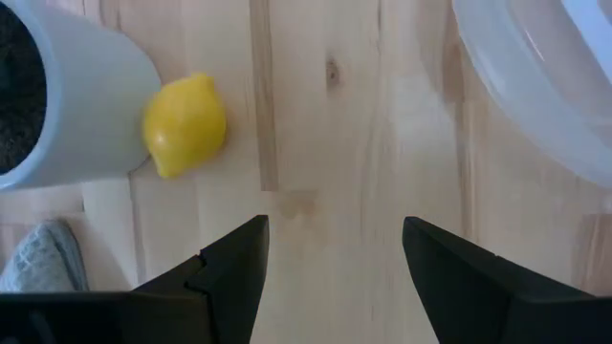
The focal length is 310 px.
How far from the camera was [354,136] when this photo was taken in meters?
0.202

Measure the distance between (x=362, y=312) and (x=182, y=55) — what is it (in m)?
0.218

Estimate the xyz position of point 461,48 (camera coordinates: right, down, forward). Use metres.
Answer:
(0.093, -0.078, 0.188)

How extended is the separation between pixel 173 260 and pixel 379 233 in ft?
0.493

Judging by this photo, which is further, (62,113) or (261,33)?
(261,33)

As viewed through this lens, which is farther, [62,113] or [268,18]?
[268,18]

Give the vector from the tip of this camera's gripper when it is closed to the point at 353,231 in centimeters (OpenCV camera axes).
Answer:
(1.9, 1.9, 9.6)

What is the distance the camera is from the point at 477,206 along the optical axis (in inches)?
7.55

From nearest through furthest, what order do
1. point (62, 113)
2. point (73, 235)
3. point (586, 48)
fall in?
1. point (62, 113)
2. point (586, 48)
3. point (73, 235)

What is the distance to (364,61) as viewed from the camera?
0.199 meters

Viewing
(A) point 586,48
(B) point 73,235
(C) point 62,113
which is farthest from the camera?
(B) point 73,235

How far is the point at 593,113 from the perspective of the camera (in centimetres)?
17.4

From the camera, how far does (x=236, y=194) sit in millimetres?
217

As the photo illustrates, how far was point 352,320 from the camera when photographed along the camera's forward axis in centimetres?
20.9

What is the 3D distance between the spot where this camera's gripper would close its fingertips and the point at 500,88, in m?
0.103

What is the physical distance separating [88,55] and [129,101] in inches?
1.10

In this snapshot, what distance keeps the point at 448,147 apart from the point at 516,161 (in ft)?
0.131

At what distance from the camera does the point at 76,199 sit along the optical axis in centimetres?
23.8

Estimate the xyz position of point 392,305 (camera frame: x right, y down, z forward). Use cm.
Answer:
(5.5, 8.6, 20.4)

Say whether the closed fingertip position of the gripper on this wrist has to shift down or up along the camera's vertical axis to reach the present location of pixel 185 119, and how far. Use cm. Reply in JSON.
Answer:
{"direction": "up", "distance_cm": 5.0}

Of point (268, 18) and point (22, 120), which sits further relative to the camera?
point (268, 18)

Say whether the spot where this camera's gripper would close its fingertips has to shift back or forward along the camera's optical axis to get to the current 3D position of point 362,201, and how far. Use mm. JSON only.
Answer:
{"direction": "forward", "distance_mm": 94}

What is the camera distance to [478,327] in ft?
0.218

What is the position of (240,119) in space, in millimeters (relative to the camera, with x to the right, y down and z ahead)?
(-47, -38, 214)

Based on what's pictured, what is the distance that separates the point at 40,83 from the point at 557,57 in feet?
0.871

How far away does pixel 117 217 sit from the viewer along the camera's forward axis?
233mm

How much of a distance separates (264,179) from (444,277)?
15.1cm
